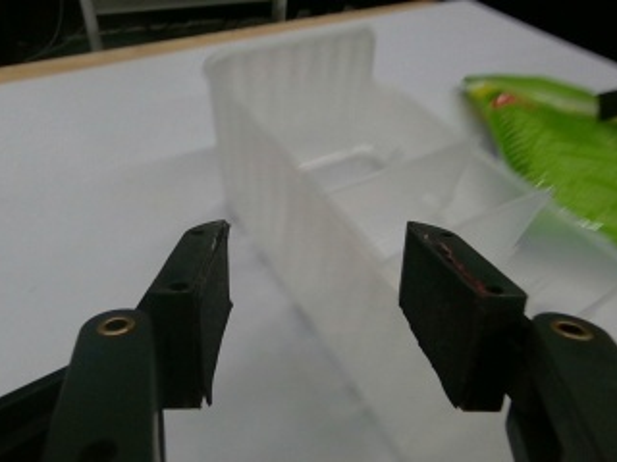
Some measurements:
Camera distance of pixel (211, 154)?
Maybe 306 mm.
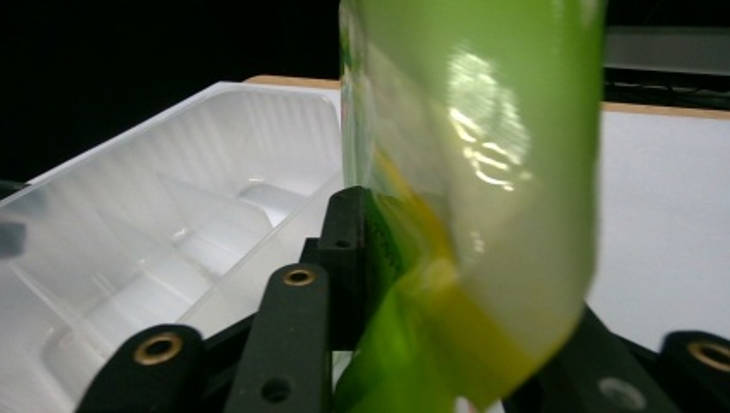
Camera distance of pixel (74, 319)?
Maybe 257 mm.
